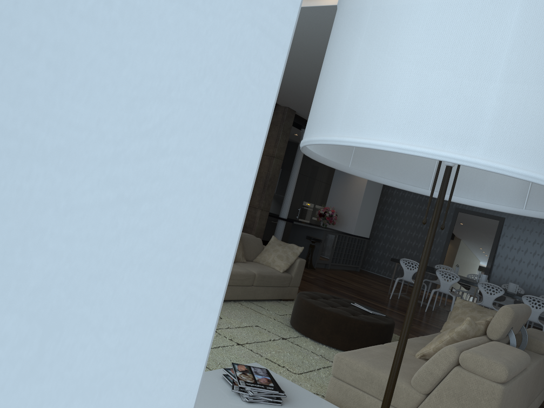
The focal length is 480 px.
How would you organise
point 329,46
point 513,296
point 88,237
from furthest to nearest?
point 513,296 → point 329,46 → point 88,237

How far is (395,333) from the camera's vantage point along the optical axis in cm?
611

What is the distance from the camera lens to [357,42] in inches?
36.9

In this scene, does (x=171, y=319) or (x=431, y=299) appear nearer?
(x=171, y=319)

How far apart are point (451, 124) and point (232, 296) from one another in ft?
15.5

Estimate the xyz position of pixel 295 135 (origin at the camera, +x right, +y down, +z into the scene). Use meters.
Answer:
(0.61, -1.74, 12.25)

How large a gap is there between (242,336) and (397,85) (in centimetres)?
361

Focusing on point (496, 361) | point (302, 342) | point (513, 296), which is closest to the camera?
point (496, 361)

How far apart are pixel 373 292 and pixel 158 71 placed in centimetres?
967

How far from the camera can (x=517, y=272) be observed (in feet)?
37.2

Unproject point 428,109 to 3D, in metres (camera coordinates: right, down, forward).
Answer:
(0.26, -0.16, 0.81)

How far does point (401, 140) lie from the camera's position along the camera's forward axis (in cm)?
83

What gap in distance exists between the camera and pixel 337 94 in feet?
3.13

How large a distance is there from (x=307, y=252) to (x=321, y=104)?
10252 millimetres

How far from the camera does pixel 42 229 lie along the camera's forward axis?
189 millimetres

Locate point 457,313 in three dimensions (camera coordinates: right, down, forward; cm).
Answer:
(190, 112, 489)

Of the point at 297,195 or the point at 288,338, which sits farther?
the point at 297,195

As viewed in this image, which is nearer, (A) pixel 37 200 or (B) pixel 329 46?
(A) pixel 37 200

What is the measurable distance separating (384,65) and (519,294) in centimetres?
914

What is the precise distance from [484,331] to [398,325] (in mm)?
3375

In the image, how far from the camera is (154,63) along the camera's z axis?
0.21m

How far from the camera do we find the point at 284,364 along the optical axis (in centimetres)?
372

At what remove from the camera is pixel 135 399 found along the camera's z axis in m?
0.25
